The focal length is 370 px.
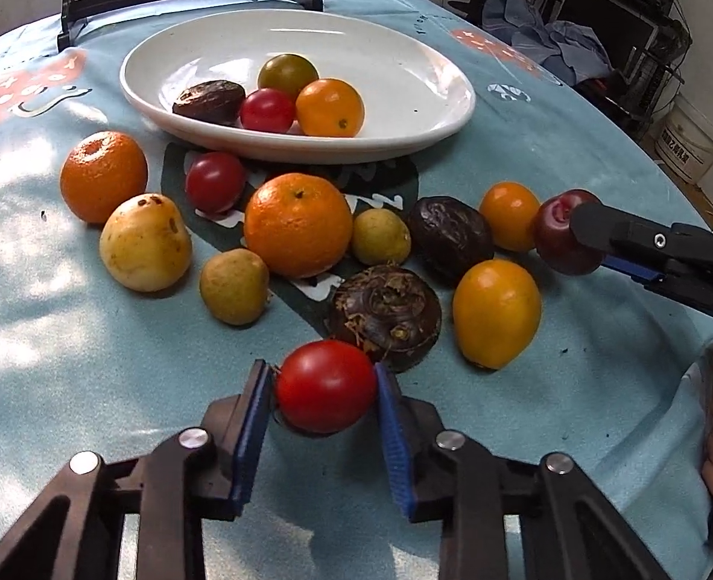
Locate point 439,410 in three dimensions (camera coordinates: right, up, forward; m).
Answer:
(0.032, -0.045, 0.132)

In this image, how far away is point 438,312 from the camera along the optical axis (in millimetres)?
137

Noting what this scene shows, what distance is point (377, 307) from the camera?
0.431 ft

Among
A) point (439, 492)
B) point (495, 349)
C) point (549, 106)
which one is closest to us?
point (439, 492)

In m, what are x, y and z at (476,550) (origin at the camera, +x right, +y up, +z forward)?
(0.021, -0.043, 0.048)

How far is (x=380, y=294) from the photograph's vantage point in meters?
0.134

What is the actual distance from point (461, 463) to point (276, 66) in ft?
0.712

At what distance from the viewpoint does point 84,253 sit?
138mm

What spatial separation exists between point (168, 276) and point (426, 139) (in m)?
0.139

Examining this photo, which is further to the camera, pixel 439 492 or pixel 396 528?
pixel 396 528

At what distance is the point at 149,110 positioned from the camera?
151 mm

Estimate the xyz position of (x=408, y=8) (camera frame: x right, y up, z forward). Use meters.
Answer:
(0.093, 0.435, 0.455)

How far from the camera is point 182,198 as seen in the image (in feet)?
0.557

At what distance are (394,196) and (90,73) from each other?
0.298 metres

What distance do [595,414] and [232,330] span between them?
0.163 meters

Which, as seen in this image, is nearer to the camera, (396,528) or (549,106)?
(396,528)

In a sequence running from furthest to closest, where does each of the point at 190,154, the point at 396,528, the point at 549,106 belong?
the point at 549,106 > the point at 190,154 > the point at 396,528

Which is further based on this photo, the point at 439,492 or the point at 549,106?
the point at 549,106

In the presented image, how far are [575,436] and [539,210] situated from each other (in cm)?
10.1

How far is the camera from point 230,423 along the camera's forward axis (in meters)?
0.083

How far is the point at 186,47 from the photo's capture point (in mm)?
238

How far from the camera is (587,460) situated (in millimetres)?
126

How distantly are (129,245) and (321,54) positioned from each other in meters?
0.265
